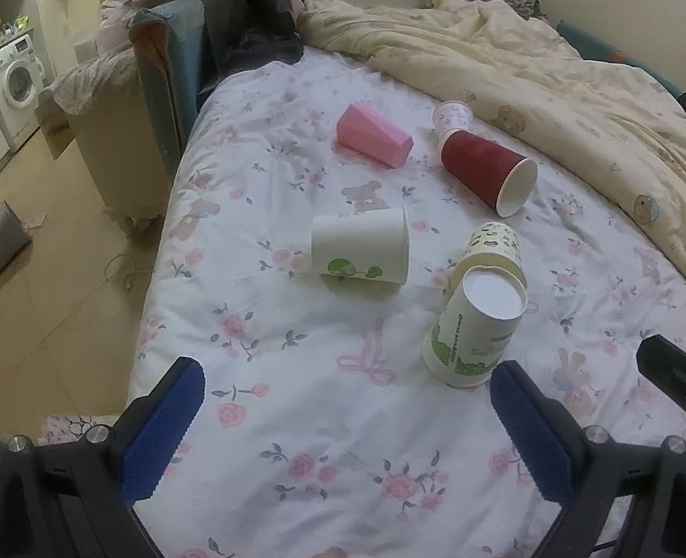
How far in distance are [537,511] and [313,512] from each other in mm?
165

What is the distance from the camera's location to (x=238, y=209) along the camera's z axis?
1.141ft

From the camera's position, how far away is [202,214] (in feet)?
1.092

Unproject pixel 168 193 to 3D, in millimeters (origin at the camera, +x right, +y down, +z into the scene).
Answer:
(-473, -227, 808)

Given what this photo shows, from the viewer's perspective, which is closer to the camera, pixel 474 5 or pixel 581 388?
pixel 581 388

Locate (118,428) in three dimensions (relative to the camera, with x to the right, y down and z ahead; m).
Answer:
(-0.057, 0.039, 0.066)

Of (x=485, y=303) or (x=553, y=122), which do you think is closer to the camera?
(x=485, y=303)

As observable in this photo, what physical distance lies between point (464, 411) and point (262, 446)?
0.511ft

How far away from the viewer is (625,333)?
290 mm

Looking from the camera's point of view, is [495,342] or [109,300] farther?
[109,300]

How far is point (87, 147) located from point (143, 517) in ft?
2.899

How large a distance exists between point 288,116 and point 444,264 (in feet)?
1.154

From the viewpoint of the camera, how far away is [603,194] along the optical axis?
0.433 metres

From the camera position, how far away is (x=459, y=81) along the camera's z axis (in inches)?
21.34

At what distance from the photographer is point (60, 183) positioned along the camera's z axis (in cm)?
113.8

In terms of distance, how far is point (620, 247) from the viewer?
0.362 m

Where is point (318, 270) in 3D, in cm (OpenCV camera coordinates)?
(-2.1, -0.8, 29.6)

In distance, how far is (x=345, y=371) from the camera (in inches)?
10.22

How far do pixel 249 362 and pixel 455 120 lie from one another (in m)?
0.434

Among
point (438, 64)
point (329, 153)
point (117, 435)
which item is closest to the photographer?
point (117, 435)

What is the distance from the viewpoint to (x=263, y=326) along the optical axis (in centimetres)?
28.4

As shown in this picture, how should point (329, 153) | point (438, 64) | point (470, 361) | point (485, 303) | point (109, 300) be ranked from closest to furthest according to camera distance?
point (485, 303), point (470, 361), point (329, 153), point (438, 64), point (109, 300)

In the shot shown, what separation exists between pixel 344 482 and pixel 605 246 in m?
0.435
